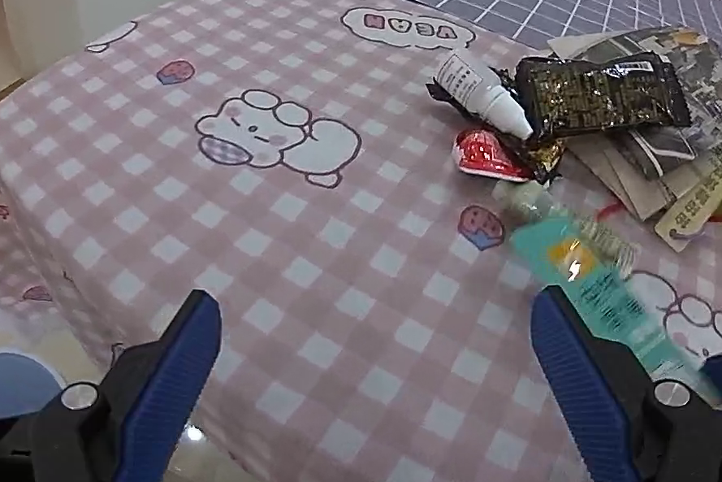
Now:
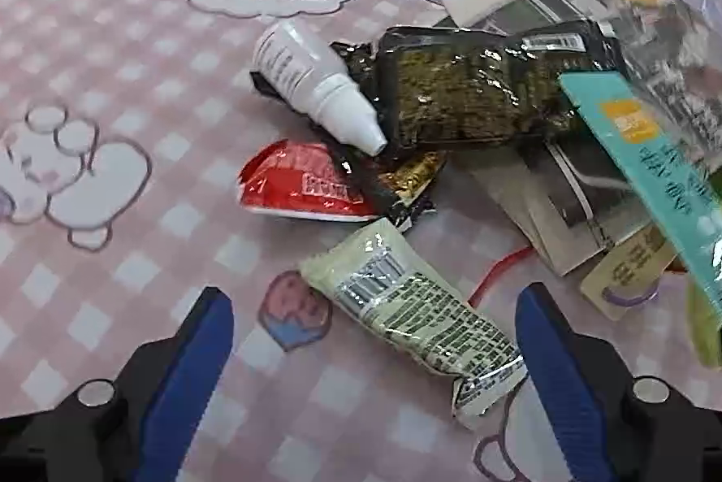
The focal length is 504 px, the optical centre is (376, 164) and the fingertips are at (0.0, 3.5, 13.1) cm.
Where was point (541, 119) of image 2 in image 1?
[631, 114]
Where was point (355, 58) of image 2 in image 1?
[502, 78]
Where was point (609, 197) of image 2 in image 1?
[672, 164]
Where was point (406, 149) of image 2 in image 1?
[546, 135]
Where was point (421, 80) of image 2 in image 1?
[552, 91]
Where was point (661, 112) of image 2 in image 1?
[701, 111]
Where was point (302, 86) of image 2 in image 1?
[477, 92]
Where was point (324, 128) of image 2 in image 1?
[489, 121]
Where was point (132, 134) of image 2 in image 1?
[339, 116]
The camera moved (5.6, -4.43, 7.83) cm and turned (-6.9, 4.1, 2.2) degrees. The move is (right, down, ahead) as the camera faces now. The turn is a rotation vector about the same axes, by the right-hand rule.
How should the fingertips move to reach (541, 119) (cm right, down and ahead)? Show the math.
In image 1: (631, 114)
Lens distortion: too large to triangulate
Depth by eye ≈ 16.1 cm
Right of the camera ≈ 5.5 cm
Down from the camera ≈ -1.5 cm
From the fingertips = (right, down, depth) - fingertips = (5.5, -1.5, 16.1) - (0.0, 3.5, 13.1) = (5.5, -5.0, 3.0) cm
Between the fingers? no
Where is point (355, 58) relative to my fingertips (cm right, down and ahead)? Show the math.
In image 1: (502, 78)
Lens distortion: small
With the camera's turn undone = (502, 78) rotated by (6.9, -4.1, -2.2) degrees = (463, 12)
Disparity in x = 463 - 355 = 108 px
Pixels from centre = 463 - 376 = 87 px
Depth = (focal length · move right - pixels from centre · move ahead) / disparity = (504 · 5.6 - 87 · 7.83) / 108 = (2822.4 - 681.21) / 108 = 2141.19 / 108 = 19.8 cm
Right of the camera = (x - centre x) · depth / focal length = (355 - 376) · 19.8 / 504 = -0.8 cm
Down from the camera = (y - centre y) · depth / focal length = (58 - 164) · 19.8 / 504 = -4.2 cm
From the fingertips = (right, down, depth) - fingertips = (-0.8, -4.2, 19.8) - (0.0, 3.5, 13.1) = (-0.8, -7.7, 6.7) cm
Between the fingers? no
